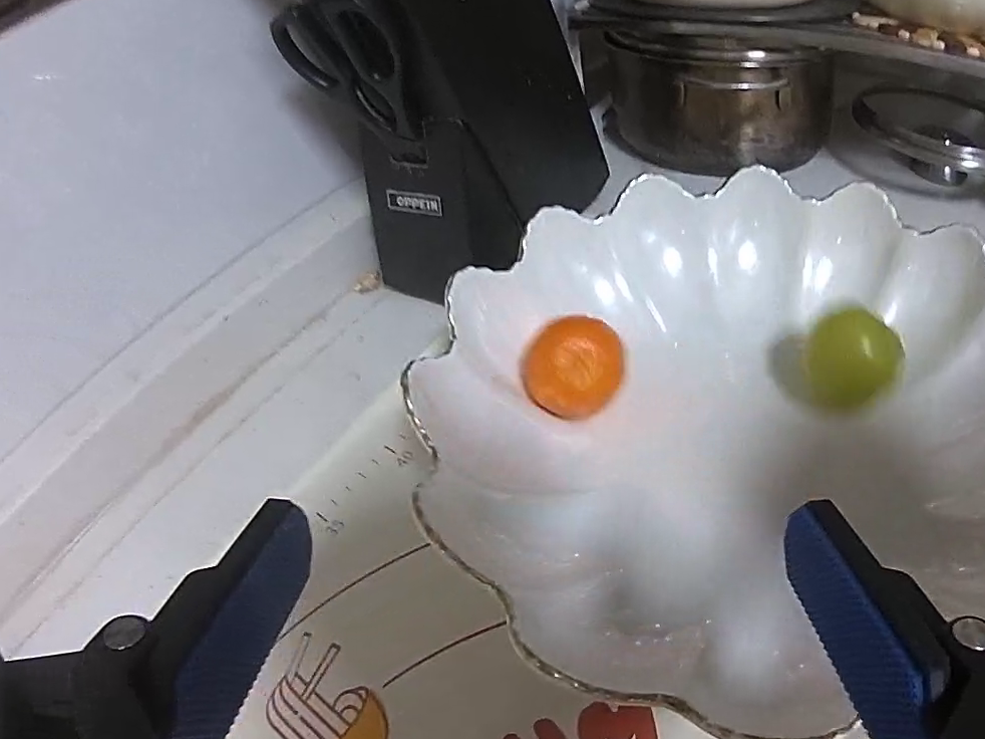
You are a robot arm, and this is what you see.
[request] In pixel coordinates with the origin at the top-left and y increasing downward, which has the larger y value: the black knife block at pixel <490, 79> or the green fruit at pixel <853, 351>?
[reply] The green fruit.
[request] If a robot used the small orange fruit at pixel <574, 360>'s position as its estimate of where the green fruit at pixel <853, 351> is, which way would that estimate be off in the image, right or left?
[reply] Left.
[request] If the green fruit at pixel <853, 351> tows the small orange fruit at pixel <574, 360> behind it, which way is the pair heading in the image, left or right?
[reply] Right.
